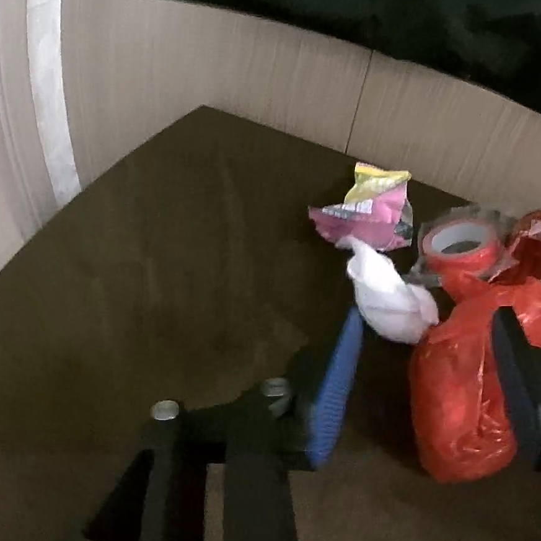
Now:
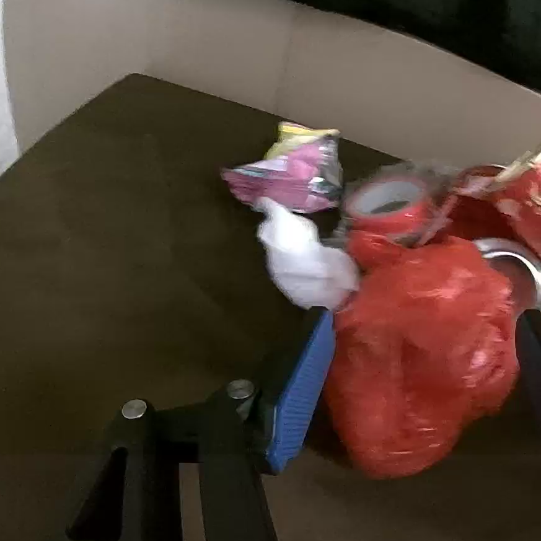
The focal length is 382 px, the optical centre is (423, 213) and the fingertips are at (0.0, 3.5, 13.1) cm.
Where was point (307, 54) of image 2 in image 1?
[380, 98]
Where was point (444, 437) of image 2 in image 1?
[508, 441]
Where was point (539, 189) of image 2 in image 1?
out of view
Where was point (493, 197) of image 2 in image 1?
out of view
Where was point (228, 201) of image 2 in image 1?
[315, 238]
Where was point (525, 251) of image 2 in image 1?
out of view
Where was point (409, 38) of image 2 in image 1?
[475, 87]
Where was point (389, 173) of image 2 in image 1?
[458, 215]
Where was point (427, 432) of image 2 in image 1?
[495, 435]
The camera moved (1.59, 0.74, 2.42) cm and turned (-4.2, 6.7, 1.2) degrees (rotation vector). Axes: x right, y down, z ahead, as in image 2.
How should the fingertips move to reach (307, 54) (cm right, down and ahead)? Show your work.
Same point in image 1: (380, 98)
Lens distortion: too large to triangulate
Estimated depth ≈ 27.4 cm
Right of the camera ≈ -9.1 cm
Down from the camera ≈ -12.6 cm
Offset = (right, down, depth) - fingertips = (-9.1, -12.6, 27.4) - (0.0, 3.5, 13.1) = (-9.1, -16.1, 14.3) cm
Would the fingertips close on that exact spot? no
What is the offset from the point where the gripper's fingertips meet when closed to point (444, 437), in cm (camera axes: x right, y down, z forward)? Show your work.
Same point in image 1: (508, 441)
Lens distortion: too large to triangulate
Estimated depth ≈ 11.9 cm
Right of the camera ≈ 0.7 cm
Down from the camera ≈ 8.0 cm
Offset = (right, down, depth) - fingertips = (0.7, 8.0, 11.9) - (0.0, 3.5, 13.1) = (0.7, 4.5, -1.2) cm
Would the fingertips close on that exact spot? no
